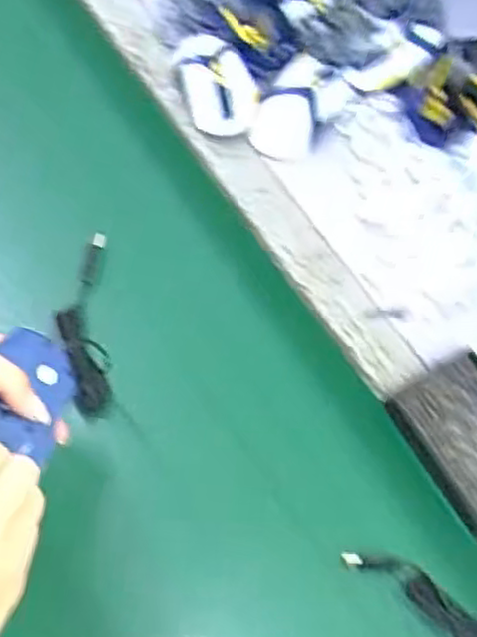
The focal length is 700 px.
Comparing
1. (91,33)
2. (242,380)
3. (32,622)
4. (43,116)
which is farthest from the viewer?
(43,116)

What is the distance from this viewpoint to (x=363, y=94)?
2.386ft

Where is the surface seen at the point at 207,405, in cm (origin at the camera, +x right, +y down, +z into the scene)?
(-2.7, 7.6, 60.6)

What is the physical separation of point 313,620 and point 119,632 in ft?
0.519

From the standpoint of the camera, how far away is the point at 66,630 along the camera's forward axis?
0.539 metres

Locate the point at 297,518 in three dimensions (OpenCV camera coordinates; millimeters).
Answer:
(49, 165, 570)

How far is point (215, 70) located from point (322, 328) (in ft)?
0.881

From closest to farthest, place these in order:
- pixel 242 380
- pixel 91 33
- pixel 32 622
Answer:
pixel 32 622 < pixel 242 380 < pixel 91 33

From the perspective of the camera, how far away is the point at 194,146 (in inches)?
27.76

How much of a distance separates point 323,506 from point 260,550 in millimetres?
63

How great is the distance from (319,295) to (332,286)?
1.6 cm

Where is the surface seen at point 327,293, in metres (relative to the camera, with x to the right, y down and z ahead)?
(0.081, -0.022, 0.659)

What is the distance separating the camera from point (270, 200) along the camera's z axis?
69.1cm

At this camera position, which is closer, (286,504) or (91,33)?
(286,504)

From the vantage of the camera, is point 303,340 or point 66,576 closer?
point 66,576

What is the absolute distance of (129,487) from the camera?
22.77 inches

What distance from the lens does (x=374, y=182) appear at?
68.9cm

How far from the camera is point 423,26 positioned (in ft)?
2.427

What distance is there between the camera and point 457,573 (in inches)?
21.76

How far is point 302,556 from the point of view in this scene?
0.563 m

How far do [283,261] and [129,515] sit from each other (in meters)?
0.270

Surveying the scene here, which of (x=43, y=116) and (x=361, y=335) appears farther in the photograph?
(x=43, y=116)

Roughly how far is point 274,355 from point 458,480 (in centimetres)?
18.5
